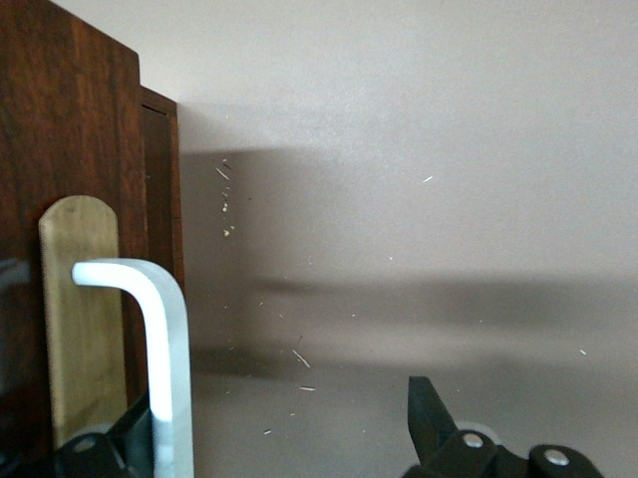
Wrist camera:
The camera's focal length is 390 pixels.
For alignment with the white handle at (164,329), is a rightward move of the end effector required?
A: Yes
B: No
B
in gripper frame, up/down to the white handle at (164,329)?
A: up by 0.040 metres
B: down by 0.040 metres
A
